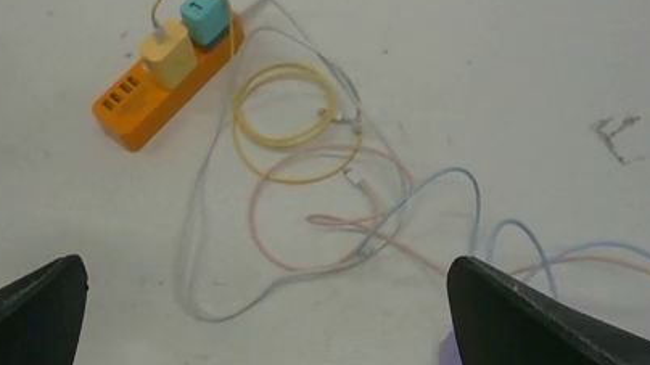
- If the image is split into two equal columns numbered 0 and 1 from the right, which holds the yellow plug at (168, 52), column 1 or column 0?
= column 1
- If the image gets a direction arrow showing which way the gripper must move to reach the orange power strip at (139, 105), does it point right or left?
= left
